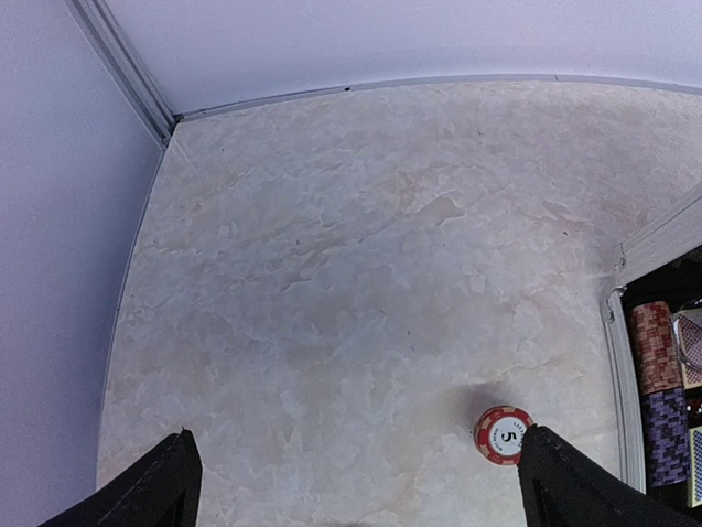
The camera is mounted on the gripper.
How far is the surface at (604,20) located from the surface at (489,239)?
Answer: 13.8 inches
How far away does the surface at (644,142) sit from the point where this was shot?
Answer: 13.9 inches
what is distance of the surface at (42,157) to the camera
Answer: 11.6 inches
